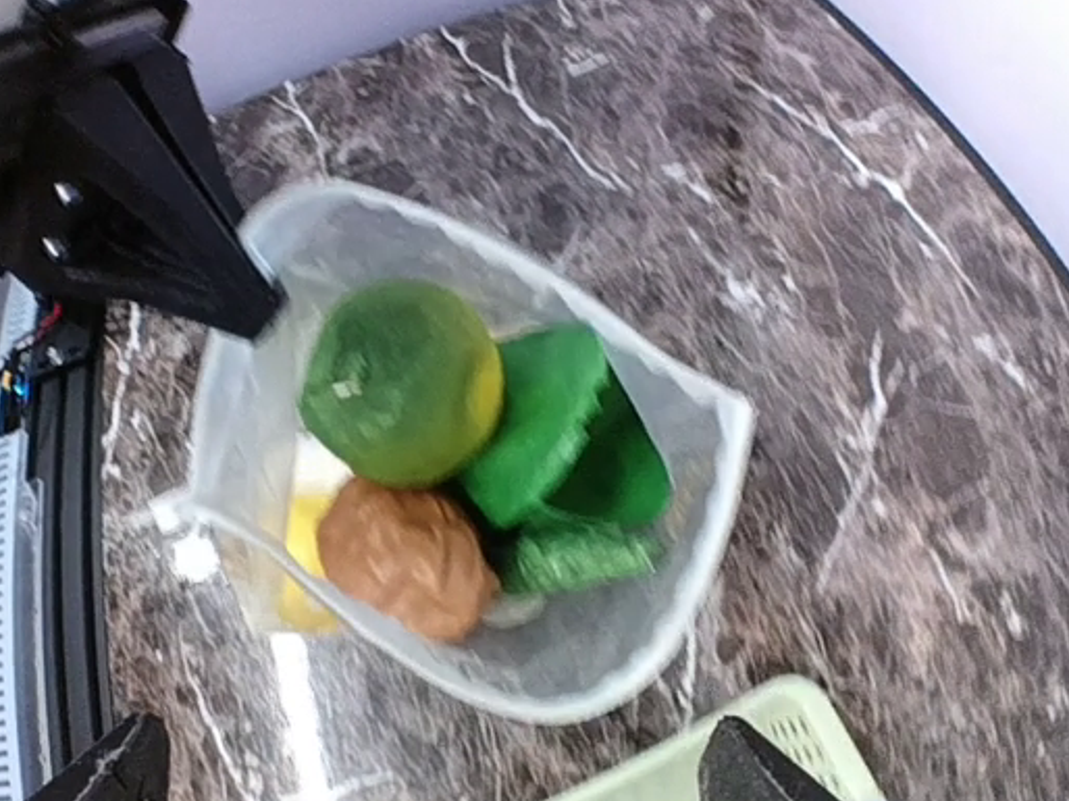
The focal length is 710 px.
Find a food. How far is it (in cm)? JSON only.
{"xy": [400, 550], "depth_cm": 24.0}
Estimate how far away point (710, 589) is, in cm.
34.8
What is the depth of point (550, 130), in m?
0.53
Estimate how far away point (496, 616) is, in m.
0.26
